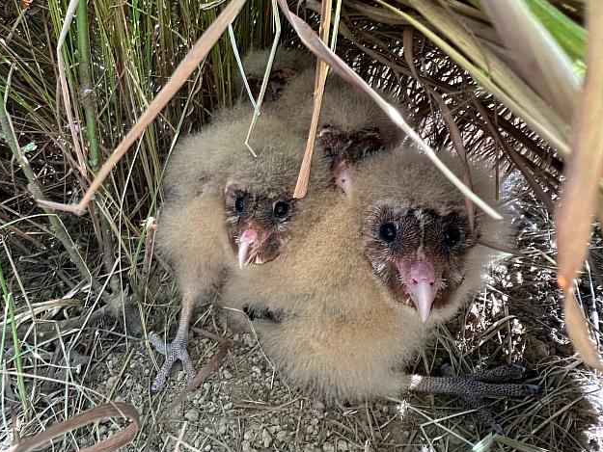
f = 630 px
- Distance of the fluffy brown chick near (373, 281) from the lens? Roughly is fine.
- Approx. 0.37 m.
